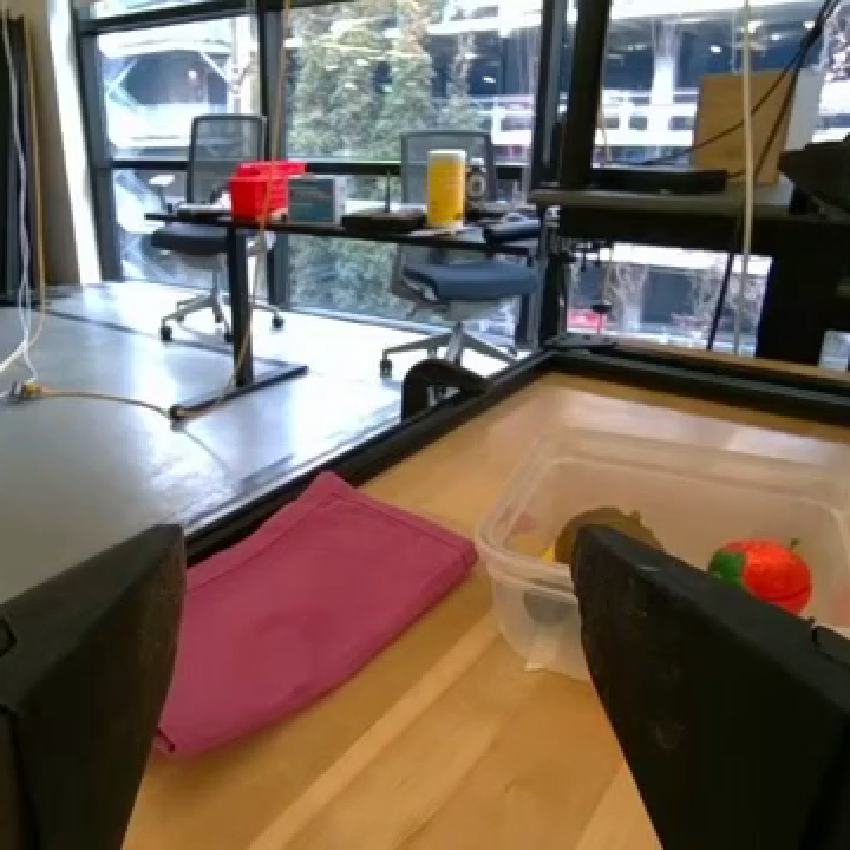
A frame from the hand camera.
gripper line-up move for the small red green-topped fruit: Right: 20.7 cm; down: 13.1 cm.
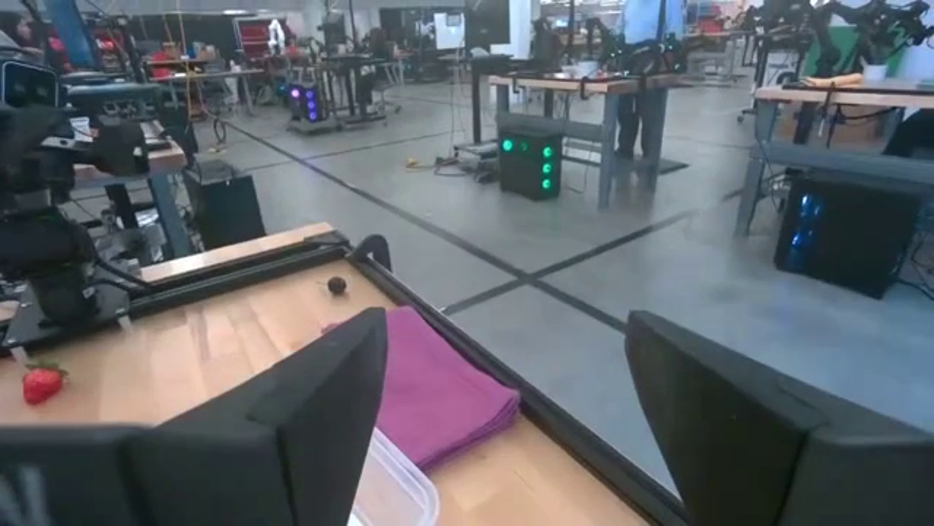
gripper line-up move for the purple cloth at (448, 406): Left: 2.6 cm; down: 22.6 cm.
